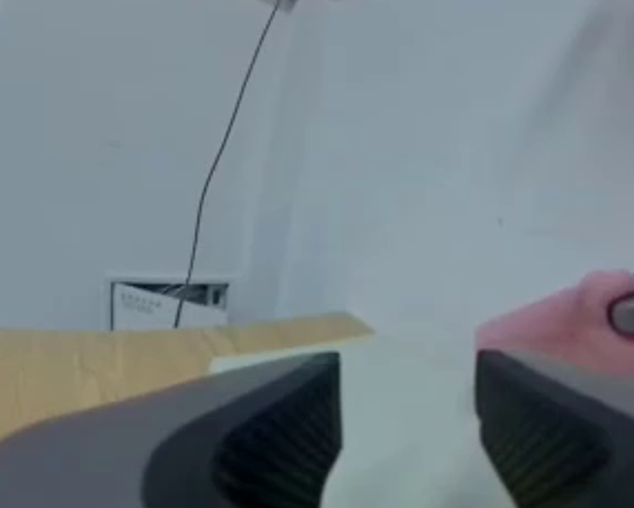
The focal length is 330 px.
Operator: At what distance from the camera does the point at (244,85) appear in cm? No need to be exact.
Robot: 76
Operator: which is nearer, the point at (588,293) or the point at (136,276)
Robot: point at (588,293)
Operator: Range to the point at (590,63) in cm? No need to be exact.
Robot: 28
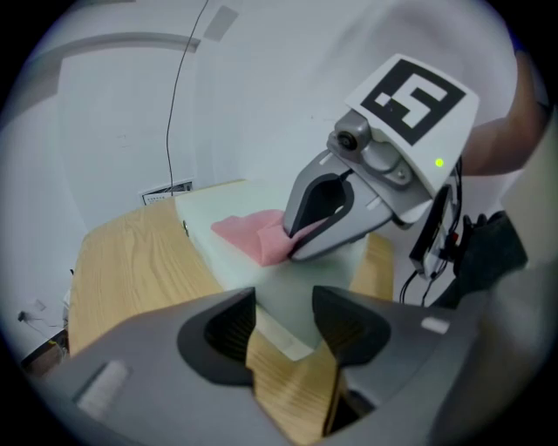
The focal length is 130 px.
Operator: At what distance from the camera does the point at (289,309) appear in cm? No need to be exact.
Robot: 10
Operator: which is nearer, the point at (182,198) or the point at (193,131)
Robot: point at (182,198)
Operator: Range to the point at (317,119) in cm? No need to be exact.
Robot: 29
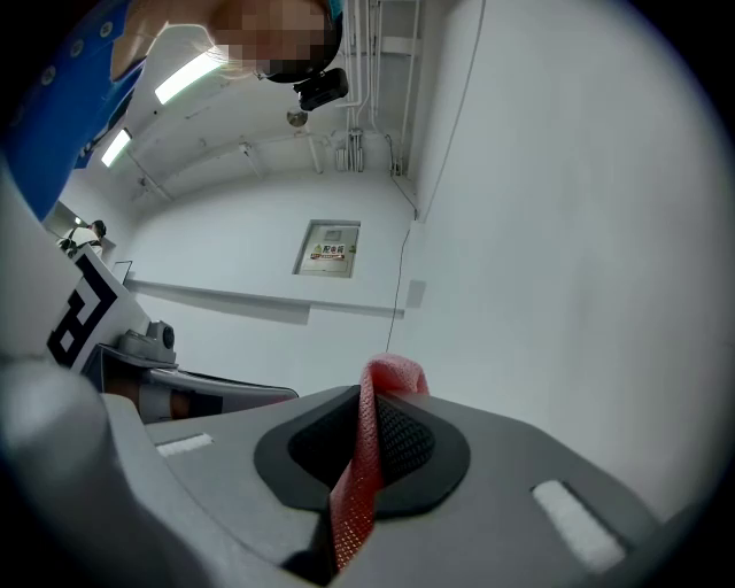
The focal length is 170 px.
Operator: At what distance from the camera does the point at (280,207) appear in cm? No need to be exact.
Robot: 154
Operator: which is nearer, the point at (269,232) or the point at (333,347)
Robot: point at (333,347)
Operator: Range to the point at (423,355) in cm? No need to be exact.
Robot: 95
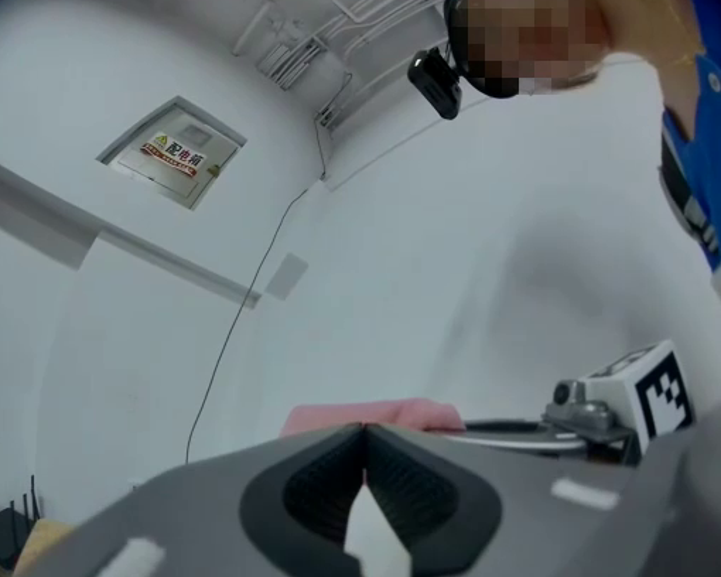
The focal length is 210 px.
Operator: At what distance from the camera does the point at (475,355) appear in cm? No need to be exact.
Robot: 33
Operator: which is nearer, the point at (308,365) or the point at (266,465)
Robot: point at (266,465)
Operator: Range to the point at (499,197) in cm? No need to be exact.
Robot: 44
